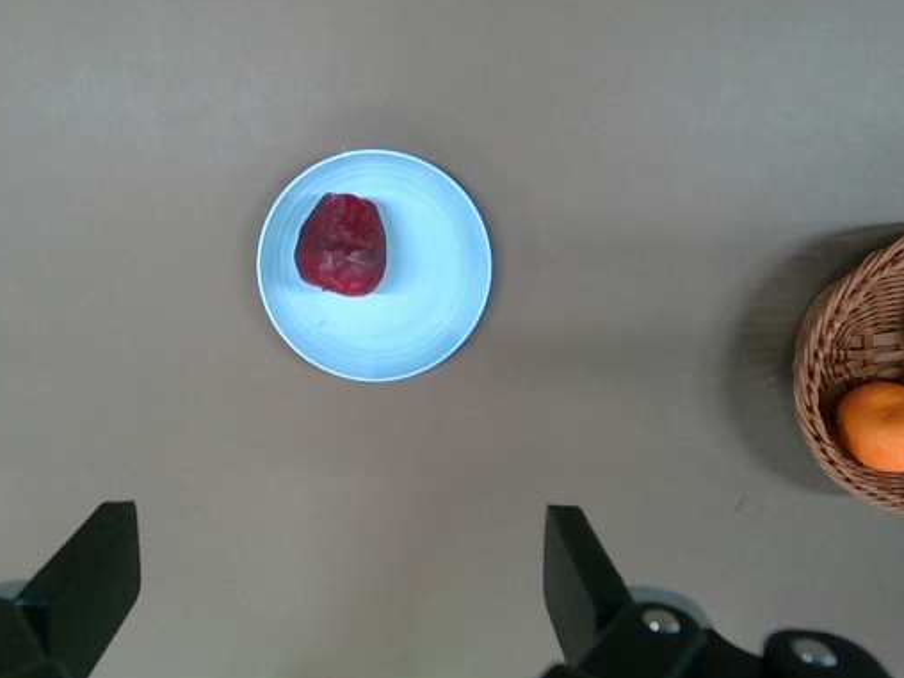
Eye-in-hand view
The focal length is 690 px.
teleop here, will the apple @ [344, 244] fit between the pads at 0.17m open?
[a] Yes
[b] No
[a]
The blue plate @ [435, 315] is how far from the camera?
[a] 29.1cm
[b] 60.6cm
[b]
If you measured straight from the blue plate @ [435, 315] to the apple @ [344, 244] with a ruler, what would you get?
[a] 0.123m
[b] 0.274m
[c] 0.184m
[a]
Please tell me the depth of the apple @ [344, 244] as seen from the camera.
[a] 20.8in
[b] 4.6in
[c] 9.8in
[a]
